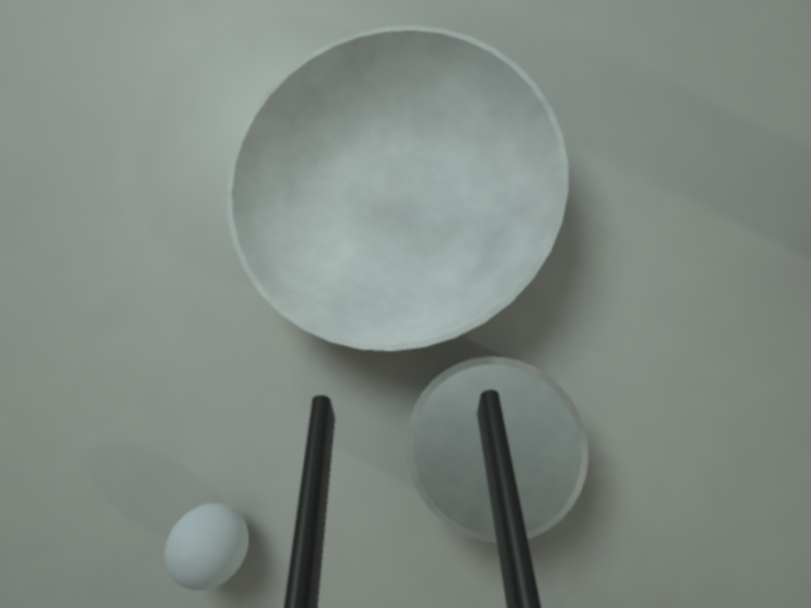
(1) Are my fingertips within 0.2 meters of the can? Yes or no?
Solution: Yes
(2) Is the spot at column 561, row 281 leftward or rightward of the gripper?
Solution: Right
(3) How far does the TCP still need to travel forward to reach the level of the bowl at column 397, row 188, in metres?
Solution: ~0.168 meters
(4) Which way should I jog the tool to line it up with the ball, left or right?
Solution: Left
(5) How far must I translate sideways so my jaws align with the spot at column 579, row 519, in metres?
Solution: Right by 0.090 meters
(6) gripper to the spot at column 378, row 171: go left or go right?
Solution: Left
